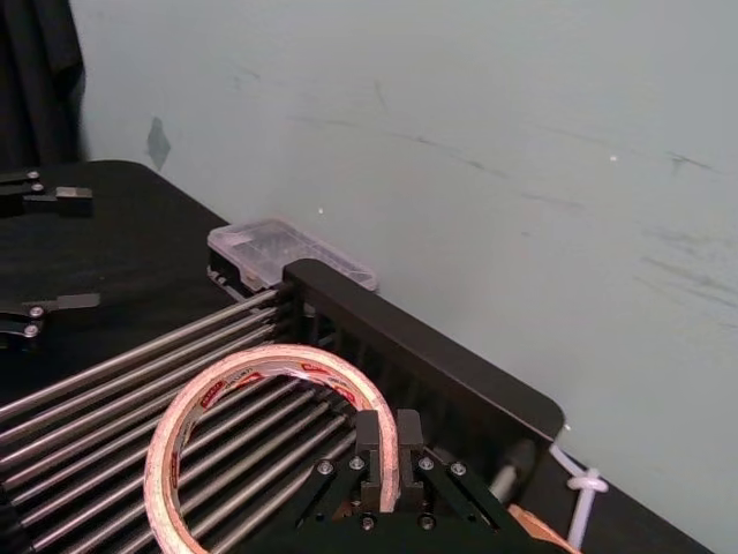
Q1. how far apart the spot at x=682, y=171 and the white tape at x=272, y=354
No need to be exact.
A1. 9 inches

Q2. Is the spot at x=77, y=459 out past 7 inches from the camera?
A2. yes

Q3. From this vantage point, how far off is the white tape at x=272, y=354? No need to be exact.
A3. 8 inches

Q4. At what distance from the camera does the spot at x=271, y=407 appear? No need to be exact.
A4. 13 inches

Q5. Which is more close to camera, the spot at x=708, y=274 or the spot at x=194, y=51?
A5. the spot at x=708, y=274

Q6. Distance, the spot at x=662, y=537 to the spot at x=271, y=407? No need to be exact.
A6. 11 inches

